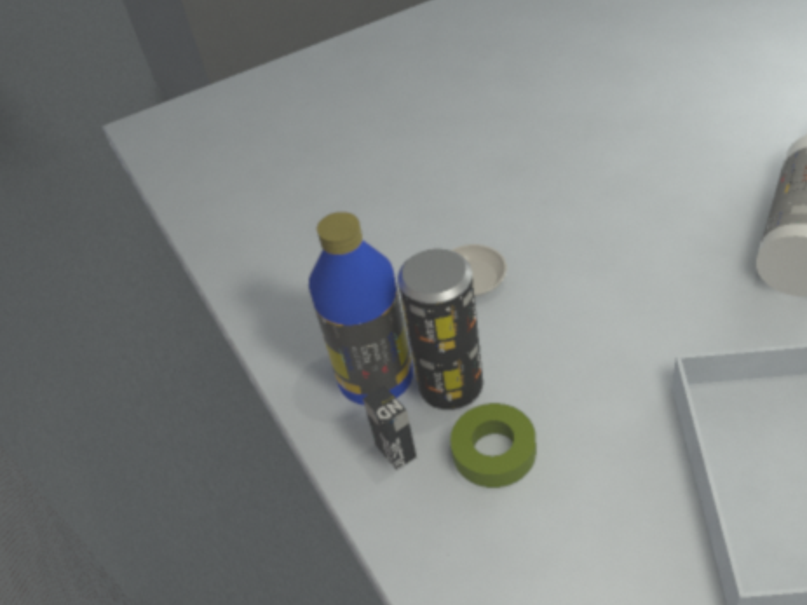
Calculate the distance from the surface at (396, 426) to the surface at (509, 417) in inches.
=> 3.6 inches.
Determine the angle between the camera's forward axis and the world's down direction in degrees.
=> 44°.
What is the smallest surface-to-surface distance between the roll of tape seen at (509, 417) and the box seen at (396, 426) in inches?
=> 1.1 inches.
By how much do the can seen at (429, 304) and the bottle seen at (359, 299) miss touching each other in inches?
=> 0.3 inches.
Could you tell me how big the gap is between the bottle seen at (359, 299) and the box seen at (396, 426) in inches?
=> 1.2 inches.
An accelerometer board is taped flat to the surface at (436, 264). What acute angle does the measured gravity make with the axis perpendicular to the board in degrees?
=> 0°.
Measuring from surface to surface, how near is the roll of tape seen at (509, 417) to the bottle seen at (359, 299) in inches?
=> 2.4 inches.
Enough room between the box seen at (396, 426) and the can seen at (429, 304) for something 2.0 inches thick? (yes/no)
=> No.
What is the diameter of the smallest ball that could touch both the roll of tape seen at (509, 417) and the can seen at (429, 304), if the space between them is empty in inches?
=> 0.5 inches.
